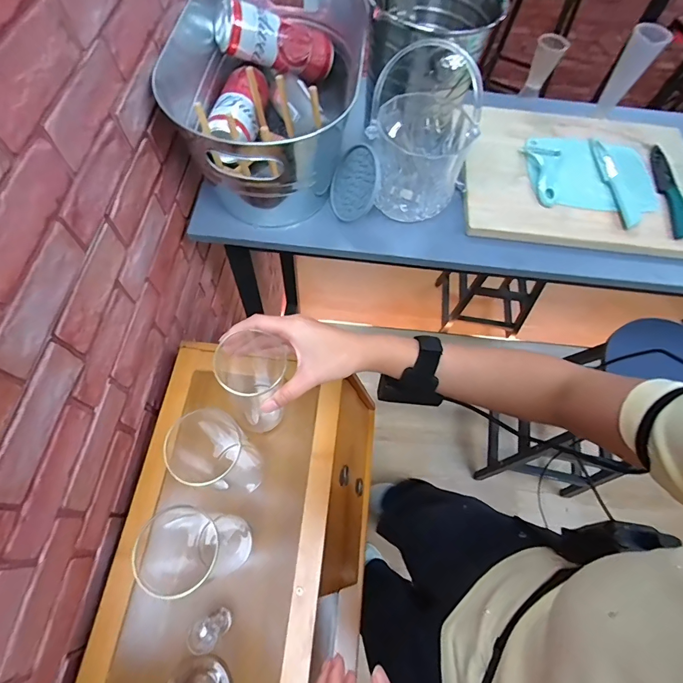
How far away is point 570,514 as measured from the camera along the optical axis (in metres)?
1.23

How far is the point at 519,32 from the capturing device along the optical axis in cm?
193.6

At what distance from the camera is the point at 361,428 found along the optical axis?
648 millimetres

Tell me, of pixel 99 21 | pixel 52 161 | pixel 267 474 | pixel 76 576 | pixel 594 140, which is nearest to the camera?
pixel 52 161

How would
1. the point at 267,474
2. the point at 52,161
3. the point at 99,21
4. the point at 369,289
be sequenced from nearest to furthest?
the point at 52,161, the point at 99,21, the point at 267,474, the point at 369,289

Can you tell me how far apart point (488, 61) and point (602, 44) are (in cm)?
57.4

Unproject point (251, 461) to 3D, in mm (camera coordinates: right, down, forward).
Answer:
(-116, 156, 507)

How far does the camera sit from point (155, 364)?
0.52 metres

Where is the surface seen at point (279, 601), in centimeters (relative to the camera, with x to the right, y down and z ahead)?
(-7.2, 30.1, 45.3)

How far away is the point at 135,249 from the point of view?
0.44 meters

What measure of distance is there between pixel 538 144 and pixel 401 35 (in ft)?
0.89

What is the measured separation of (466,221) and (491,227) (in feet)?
0.12

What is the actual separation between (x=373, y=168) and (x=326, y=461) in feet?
1.22

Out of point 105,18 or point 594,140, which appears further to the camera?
point 594,140

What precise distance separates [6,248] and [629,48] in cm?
83.0

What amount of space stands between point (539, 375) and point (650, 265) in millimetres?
327

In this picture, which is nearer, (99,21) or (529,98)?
(99,21)

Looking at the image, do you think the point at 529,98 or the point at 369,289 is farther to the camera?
the point at 369,289

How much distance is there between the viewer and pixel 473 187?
56.2 cm

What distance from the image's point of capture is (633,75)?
613mm

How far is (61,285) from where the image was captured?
331 mm

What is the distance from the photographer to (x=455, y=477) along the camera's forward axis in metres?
1.30

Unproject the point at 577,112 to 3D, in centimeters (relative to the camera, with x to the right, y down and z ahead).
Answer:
(39.8, -38.7, 66.1)
